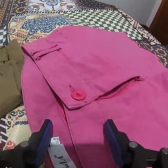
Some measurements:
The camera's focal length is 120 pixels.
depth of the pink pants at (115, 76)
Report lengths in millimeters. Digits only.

164

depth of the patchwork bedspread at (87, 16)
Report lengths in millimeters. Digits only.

372

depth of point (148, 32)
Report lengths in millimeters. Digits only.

396

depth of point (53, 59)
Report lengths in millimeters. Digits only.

162

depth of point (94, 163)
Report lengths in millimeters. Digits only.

90

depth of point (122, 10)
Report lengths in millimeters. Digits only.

1484

